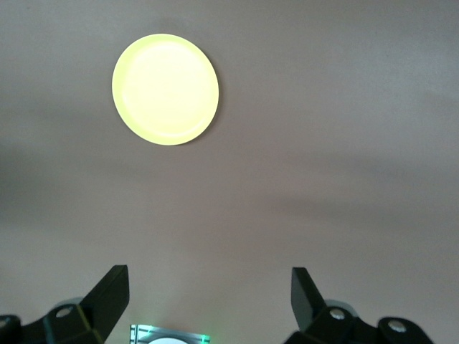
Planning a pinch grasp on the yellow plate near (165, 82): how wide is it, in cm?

18.5 cm

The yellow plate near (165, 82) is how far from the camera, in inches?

19.0 in

